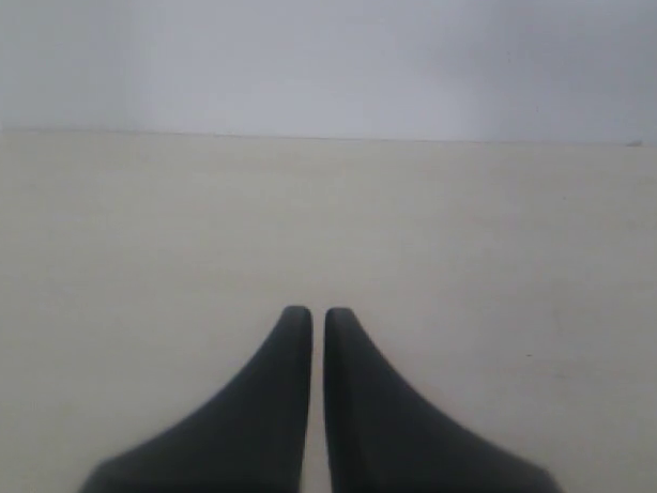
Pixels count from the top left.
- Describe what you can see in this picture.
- Two dark gripper fingers reach in from the bottom over a mostly bare, pale beige surface, with a plain whitish area beyond it.
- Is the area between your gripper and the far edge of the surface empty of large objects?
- Yes, there are no large objects there.
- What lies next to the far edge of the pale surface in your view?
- A plain whitish area, possibly a wall, is next to the far edge of the pale surface.
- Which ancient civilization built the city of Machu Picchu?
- The Inca built Machu Picchu.
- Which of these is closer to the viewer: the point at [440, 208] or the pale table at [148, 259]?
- the pale table at [148, 259]
